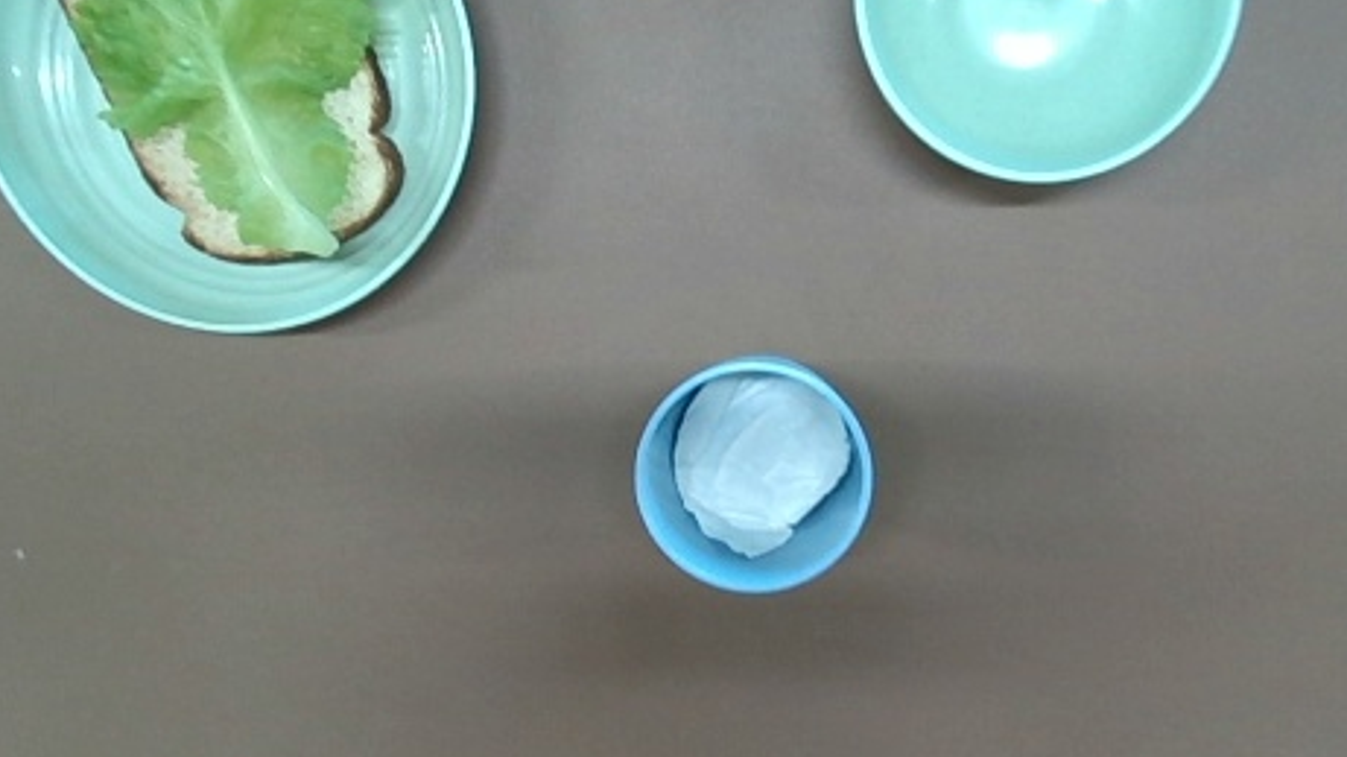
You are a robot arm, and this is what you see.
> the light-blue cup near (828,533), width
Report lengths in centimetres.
My estimate is 8.4 cm.
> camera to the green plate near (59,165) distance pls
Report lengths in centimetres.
Maybe 44.9 cm.
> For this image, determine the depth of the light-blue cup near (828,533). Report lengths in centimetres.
Maybe 41.1 cm.
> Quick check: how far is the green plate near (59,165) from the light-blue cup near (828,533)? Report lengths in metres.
Roughly 0.340 m.
